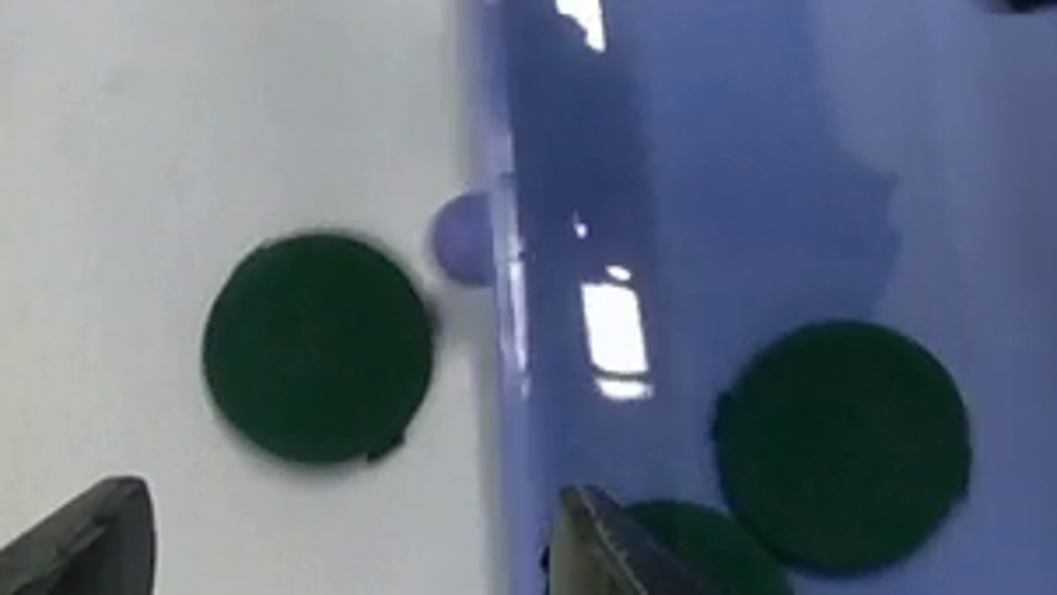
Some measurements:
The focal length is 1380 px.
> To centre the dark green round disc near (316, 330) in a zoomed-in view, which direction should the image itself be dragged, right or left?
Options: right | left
right
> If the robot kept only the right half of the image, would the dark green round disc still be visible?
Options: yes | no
no
